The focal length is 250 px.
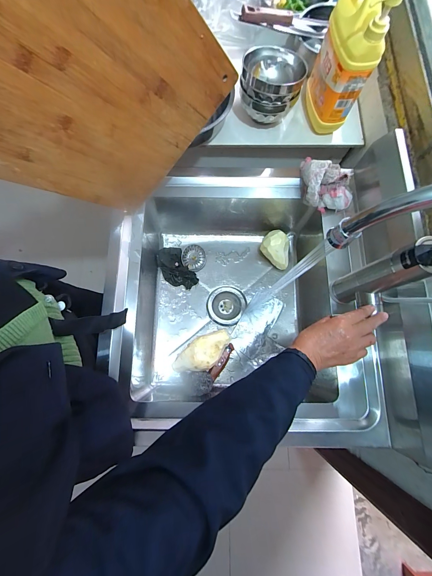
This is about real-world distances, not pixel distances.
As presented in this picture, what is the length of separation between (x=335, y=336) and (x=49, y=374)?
0.37 meters

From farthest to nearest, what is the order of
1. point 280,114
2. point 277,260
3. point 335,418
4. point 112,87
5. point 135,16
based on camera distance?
point 277,260 → point 280,114 → point 335,418 → point 112,87 → point 135,16

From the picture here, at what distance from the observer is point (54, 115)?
13.04 inches

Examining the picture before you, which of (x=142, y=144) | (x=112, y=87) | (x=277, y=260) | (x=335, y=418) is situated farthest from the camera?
(x=277, y=260)

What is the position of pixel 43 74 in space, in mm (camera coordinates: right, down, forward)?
(-204, -250, 292)

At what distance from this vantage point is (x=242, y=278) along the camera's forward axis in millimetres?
735

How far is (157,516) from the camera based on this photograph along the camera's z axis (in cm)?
19.7

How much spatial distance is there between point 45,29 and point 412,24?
2.248ft

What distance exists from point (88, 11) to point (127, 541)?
502 mm

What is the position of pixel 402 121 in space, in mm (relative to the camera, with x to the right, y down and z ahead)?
(388, -345, 535)

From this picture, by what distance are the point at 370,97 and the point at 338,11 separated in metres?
0.21

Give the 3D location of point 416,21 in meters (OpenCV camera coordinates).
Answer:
(0.403, -0.534, 0.523)

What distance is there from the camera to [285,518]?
4.110 feet

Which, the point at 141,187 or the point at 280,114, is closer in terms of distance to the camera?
the point at 141,187

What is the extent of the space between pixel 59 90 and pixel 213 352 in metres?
0.54

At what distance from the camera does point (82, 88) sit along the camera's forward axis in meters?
0.32

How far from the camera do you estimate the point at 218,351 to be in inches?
23.89

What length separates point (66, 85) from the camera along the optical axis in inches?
12.29

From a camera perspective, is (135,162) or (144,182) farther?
(144,182)

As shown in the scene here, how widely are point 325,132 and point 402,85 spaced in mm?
155

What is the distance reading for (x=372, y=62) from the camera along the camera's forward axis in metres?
0.47

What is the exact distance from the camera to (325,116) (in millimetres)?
574

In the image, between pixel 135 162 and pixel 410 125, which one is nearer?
pixel 135 162
